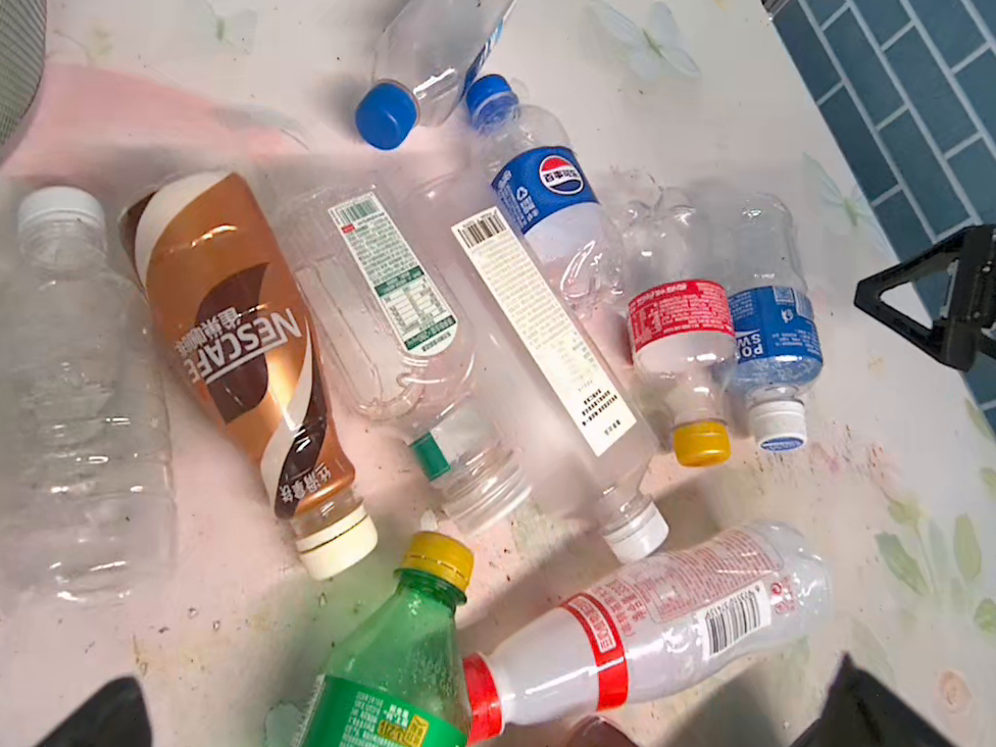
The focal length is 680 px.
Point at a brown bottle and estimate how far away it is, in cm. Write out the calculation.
Position in the image: (233, 314)
Edge pixels: (167, 183), (351, 564)
Size in pixels = sqrt((351 - 167)^2 + (564 - 183)^2) = 423 px
True size: about 16.3 cm
Distance from the camera = focal length * true size / size in pixels = 680 * 16.3 / 423 = 26.2 cm
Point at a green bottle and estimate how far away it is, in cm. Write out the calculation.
Position in the image: (382, 740)
Edge pixels: (317, 688), (469, 730)
Size in pixels = sqrt((469 - 317)^2 + (730 - 688)^2) = 158 px
True size: about 5.7 cm
Distance from the camera = focal length * true size / size in pixels = 680 * 5.7 / 158 = 24.5 cm
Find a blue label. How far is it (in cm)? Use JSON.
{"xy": [539, 183], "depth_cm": 39.2}
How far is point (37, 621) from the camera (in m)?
0.25
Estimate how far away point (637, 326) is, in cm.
41.9
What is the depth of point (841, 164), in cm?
68.3
